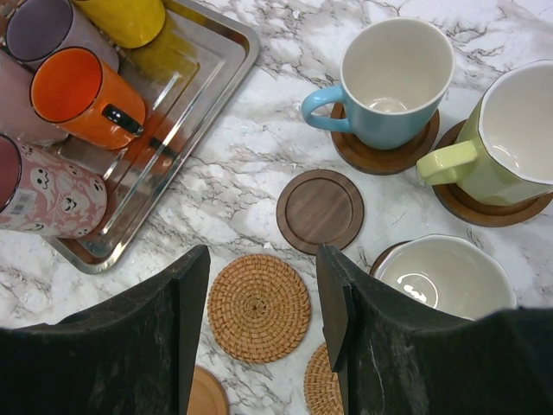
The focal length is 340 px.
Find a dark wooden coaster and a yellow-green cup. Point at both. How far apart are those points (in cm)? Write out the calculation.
Dark wooden coaster: pixel (320, 207), depth ≈ 35.0 cm
Yellow-green cup: pixel (498, 160), depth ≈ 21.5 cm
Offset in the image plane ≈ 10.1 cm
Depth offset = 35.0 - 21.5 = 13.5 cm
Total distance = √(offset in the image plane² + depth offset²) = √(10.1² + 13.5²) = 16.9 cm
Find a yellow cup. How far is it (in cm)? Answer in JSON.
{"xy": [131, 22], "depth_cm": 40.4}
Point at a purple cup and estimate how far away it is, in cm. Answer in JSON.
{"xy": [45, 26], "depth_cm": 37.5}
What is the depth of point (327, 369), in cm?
32.0
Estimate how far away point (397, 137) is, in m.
0.292
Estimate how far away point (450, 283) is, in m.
0.266
